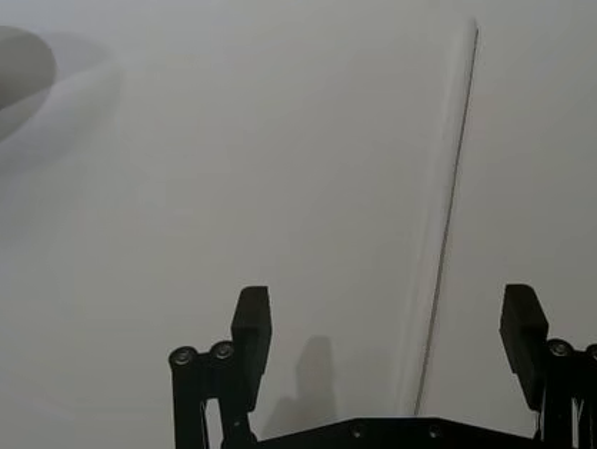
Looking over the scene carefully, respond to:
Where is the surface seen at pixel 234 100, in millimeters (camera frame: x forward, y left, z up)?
(295, 33, 65)

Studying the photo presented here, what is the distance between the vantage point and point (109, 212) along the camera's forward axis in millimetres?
269

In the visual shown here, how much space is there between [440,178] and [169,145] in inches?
5.35

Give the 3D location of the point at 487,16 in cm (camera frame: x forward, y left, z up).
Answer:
(32.5, -11.5, 12.7)

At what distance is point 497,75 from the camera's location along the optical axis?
30.4cm

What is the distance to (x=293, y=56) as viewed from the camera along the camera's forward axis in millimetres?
308

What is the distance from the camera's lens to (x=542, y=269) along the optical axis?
250 millimetres

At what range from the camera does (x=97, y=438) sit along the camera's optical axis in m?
0.23

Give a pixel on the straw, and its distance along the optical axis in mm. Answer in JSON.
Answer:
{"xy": [446, 199], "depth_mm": 269}

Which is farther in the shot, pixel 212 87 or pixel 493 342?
pixel 212 87

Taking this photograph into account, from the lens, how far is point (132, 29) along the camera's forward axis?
1.049ft

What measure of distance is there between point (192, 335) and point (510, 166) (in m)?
0.17

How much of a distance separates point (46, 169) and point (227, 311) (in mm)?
116

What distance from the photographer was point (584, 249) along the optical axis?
25.3 cm

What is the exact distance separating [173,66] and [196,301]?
0.438 ft

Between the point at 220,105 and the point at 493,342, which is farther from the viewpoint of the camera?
the point at 220,105

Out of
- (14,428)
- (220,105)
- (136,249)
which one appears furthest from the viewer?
(220,105)

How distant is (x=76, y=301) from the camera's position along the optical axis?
0.25 meters
